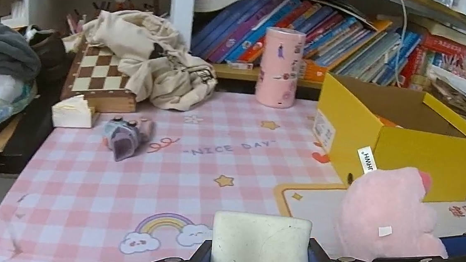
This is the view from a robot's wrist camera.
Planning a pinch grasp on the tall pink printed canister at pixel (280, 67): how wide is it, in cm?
8.6
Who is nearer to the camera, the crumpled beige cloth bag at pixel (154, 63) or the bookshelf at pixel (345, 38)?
crumpled beige cloth bag
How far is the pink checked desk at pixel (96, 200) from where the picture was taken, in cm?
33.4
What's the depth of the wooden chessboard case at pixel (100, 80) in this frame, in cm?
49.8
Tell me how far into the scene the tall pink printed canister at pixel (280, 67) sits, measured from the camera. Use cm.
60.1
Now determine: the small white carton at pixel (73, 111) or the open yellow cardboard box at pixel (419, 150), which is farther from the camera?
small white carton
